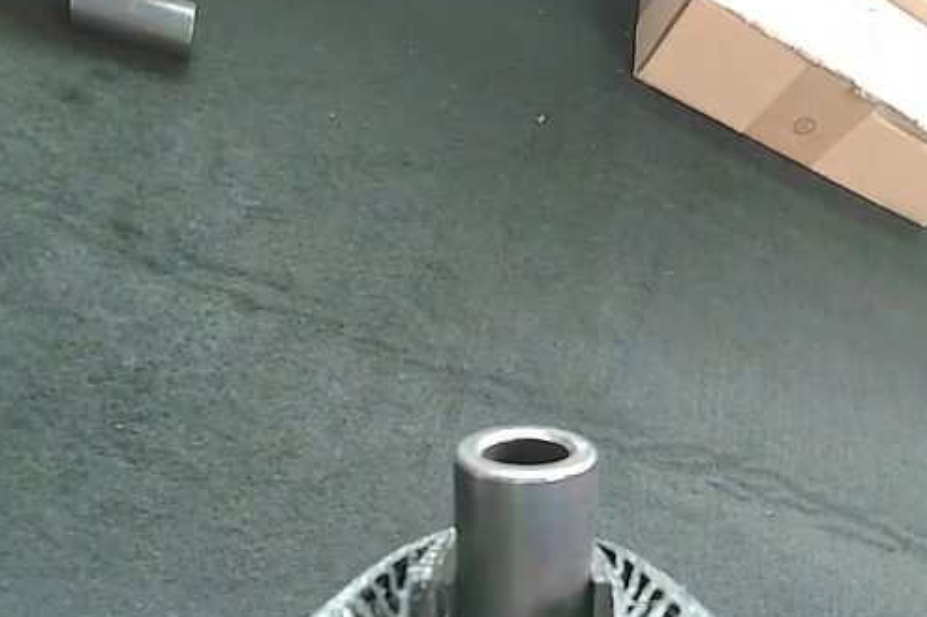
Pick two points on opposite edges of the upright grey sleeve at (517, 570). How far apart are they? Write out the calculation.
Real span ~ 1.9 cm
Opposite edges: (457, 570), (590, 571)
Apparent span = sqrt((590 - 457)**2 + (571 - 570)**2) = 133 px
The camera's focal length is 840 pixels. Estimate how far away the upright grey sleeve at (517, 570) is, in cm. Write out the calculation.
Depth = focal length * real span / apparent span = 840 * 1.9 / 133 = 12.0 cm
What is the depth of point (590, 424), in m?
0.299
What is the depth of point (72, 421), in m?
0.219
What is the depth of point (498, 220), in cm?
31.7
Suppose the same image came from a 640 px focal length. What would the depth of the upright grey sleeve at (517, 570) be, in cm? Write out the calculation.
Depth = focal length * real span / apparent span = 640 * 1.9 / 133 = 9.1 cm
